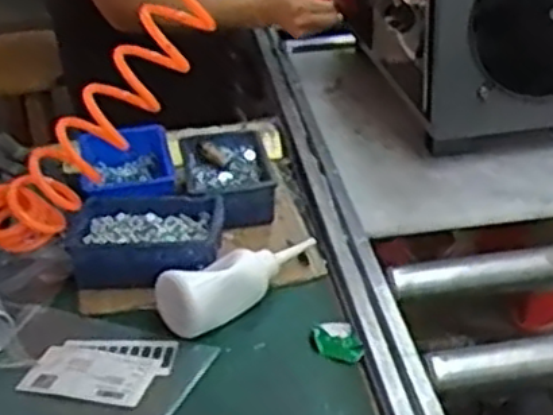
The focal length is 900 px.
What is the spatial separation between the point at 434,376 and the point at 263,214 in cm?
27.2

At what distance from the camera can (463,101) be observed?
3.600ft

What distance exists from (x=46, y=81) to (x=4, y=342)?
41.60 inches

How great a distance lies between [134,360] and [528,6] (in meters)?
0.61

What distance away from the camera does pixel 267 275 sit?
0.87 m

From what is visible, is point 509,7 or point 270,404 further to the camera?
point 509,7

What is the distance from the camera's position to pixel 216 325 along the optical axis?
831 millimetres

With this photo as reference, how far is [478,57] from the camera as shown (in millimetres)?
1086

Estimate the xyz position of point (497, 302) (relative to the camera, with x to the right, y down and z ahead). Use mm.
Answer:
(285, 123, 1144)

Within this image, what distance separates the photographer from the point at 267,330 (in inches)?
32.38

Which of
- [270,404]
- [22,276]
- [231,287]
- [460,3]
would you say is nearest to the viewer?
[270,404]

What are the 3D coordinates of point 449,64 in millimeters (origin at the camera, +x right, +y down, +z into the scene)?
(211, -174, 1090)

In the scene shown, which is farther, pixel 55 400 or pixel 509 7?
pixel 509 7

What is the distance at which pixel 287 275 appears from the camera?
879 mm

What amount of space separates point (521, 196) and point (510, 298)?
16.0 cm

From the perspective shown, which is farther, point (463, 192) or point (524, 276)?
point (463, 192)

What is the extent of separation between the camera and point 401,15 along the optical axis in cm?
130.1

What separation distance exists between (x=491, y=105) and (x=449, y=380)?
0.41m

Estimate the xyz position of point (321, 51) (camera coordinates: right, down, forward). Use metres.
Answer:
(0.080, -0.274, 1.597)

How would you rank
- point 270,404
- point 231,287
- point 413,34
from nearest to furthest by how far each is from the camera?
1. point 270,404
2. point 231,287
3. point 413,34

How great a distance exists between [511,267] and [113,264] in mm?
416

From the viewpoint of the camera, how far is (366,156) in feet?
3.93

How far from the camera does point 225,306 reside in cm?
83.0
